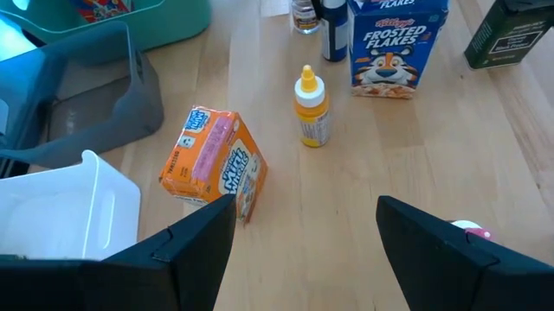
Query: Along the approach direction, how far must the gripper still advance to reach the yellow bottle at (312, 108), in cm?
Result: 16 centimetres
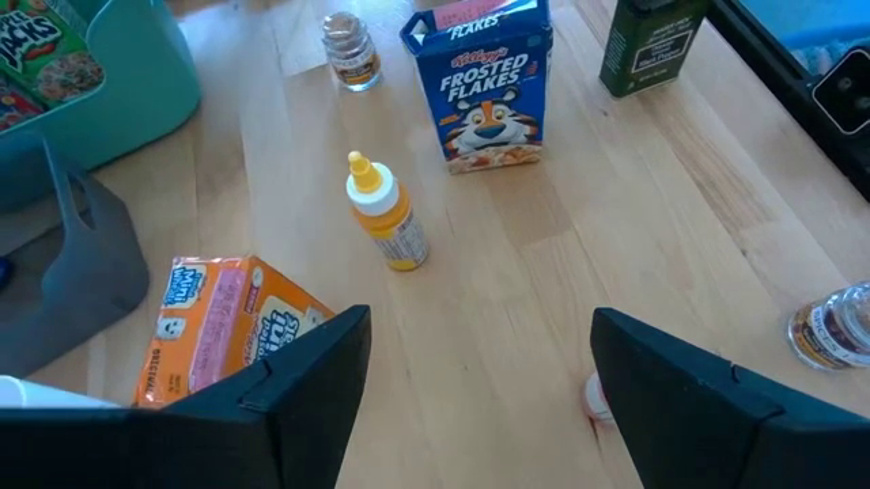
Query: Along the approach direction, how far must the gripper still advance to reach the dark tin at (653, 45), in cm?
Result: 25 centimetres
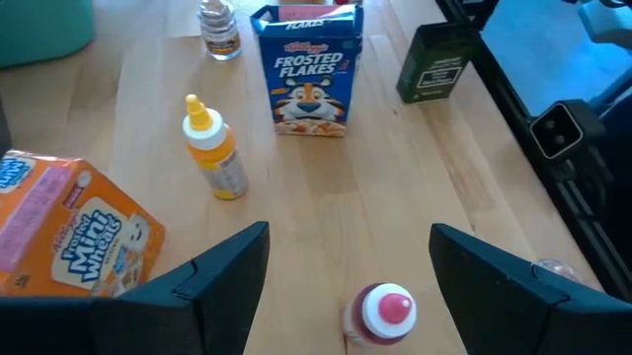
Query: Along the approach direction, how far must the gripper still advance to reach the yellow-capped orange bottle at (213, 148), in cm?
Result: 12 centimetres
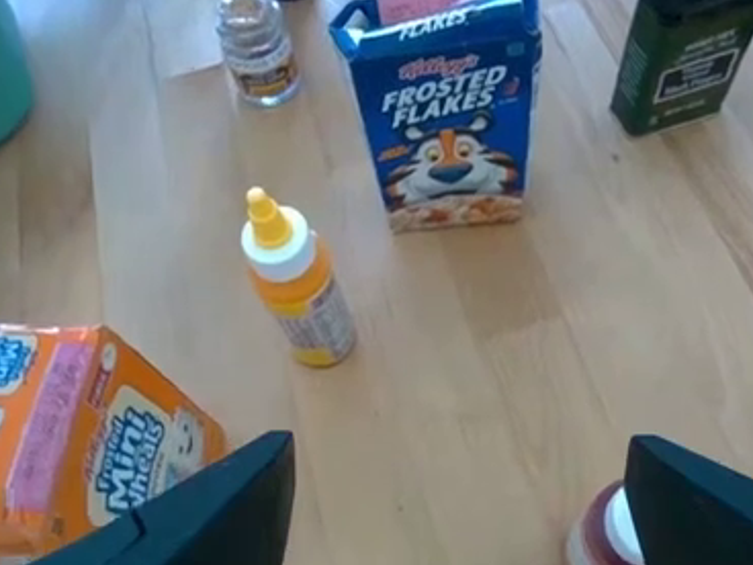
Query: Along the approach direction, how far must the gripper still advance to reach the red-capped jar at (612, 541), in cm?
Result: 8 centimetres
